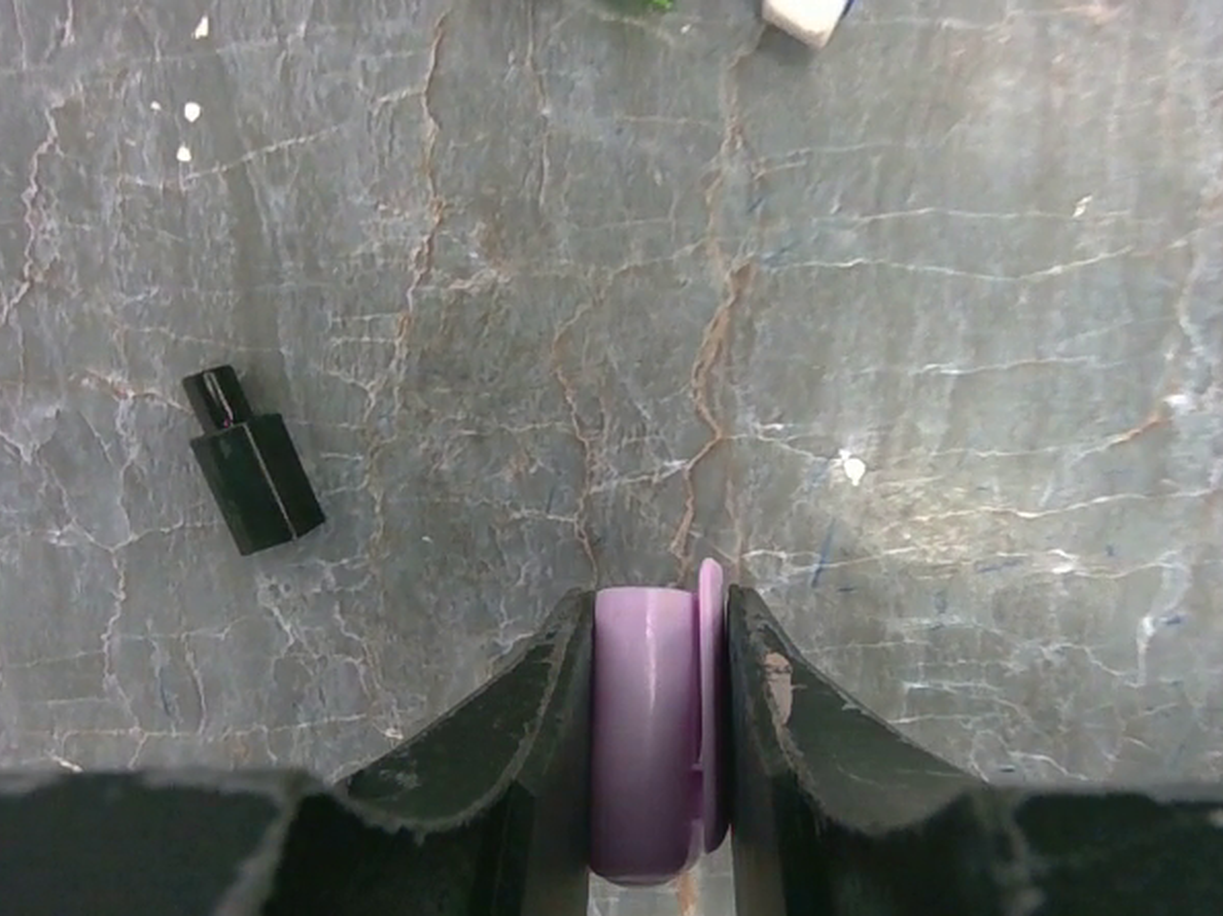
the black cap seen at (246, 451) max extent: 33 millimetres
range to the black cap seen at (246, 451): 160 millimetres
